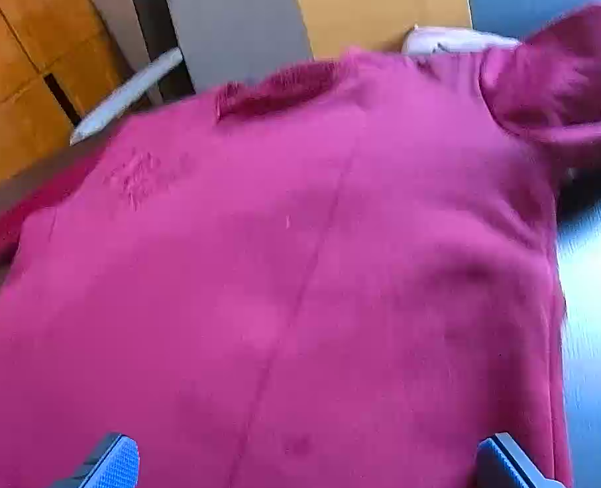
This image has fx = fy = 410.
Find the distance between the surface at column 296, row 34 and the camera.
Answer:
90.2 cm
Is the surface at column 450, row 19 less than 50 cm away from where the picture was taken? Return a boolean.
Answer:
false
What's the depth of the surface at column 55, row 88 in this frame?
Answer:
116.5 cm
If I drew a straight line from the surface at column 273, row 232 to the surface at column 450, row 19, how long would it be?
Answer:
82.4 cm
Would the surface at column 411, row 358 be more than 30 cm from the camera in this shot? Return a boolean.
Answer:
false
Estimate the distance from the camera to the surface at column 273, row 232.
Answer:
18.3 cm
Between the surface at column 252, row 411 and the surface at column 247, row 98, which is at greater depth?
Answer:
the surface at column 247, row 98
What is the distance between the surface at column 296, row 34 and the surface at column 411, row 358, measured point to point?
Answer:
94.9 cm
